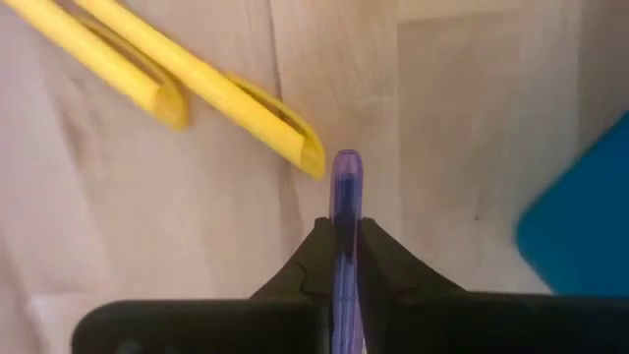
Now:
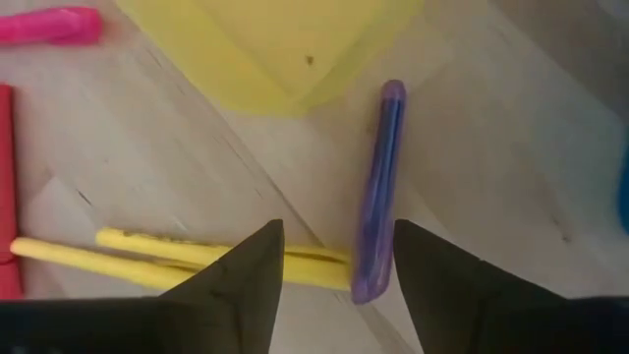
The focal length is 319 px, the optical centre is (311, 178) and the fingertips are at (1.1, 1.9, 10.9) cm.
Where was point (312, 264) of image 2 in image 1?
[257, 107]
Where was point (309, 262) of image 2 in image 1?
[255, 104]
